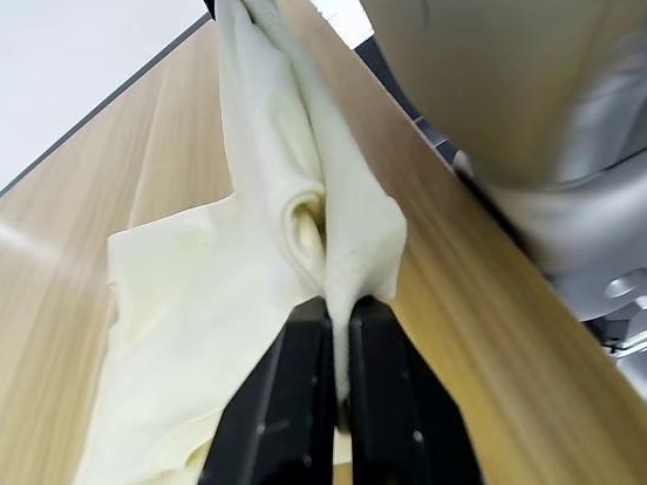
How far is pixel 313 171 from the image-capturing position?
96 millimetres

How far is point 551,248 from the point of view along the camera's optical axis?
165 millimetres

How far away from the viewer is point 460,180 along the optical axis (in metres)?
0.202

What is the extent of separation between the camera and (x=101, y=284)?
333mm

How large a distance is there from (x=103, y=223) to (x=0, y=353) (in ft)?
0.523

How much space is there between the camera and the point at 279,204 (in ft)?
0.292

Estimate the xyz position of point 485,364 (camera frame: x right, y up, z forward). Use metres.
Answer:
(0.067, -0.050, 0.141)

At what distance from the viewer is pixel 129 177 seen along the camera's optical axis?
0.441 meters

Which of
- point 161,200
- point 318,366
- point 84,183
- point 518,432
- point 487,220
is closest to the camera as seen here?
point 318,366

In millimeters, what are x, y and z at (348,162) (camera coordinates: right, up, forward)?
(7, 21, 93)

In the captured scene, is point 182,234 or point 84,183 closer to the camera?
point 182,234

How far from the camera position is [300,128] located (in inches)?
4.15

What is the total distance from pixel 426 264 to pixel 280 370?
13.2cm

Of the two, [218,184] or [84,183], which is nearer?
[218,184]

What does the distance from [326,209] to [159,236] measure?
8.84 inches

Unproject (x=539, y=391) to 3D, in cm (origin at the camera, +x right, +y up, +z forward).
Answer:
(8.0, -5.6, 12.7)

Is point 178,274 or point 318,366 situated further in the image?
point 178,274

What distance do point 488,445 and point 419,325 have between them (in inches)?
2.17

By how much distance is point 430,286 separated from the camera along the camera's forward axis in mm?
172

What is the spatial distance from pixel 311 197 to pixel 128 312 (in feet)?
0.702

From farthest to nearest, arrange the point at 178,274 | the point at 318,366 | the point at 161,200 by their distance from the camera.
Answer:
1. the point at 161,200
2. the point at 178,274
3. the point at 318,366

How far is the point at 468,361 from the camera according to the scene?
0.145 meters

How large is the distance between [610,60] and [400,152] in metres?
0.152
